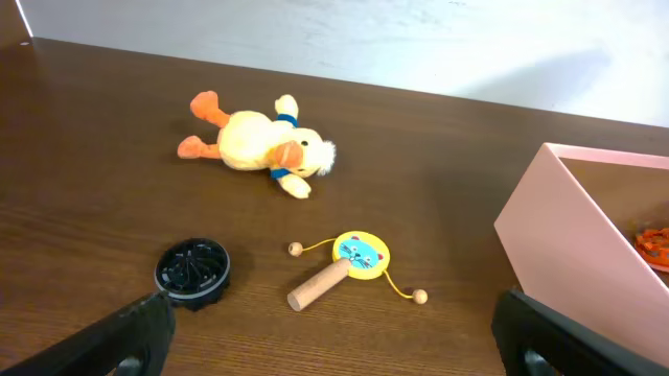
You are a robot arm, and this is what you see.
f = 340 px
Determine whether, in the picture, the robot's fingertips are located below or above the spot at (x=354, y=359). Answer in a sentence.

The robot's fingertips appear above the spot at (x=354, y=359) in the picture.

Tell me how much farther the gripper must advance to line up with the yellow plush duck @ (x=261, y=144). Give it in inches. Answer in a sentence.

In the gripper's forward direction, the gap from the tips to the yellow plush duck @ (x=261, y=144) measures 9.9 in.

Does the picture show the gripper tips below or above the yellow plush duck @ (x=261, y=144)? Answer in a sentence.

The gripper tips appear below the yellow plush duck @ (x=261, y=144) in the picture.

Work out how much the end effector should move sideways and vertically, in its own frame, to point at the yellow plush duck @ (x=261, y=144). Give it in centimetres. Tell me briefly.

You'd move 7.3 cm left and 3.7 cm down.

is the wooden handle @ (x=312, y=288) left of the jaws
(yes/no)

Yes

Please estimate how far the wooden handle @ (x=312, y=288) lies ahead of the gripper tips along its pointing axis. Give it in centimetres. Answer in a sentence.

The forward distance from the fingertips along the gripper's pointing direction to the wooden handle @ (x=312, y=288) is 12.2 cm.

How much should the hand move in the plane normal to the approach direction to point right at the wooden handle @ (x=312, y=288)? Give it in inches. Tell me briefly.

Go 0.7 in left and 4.1 in down.

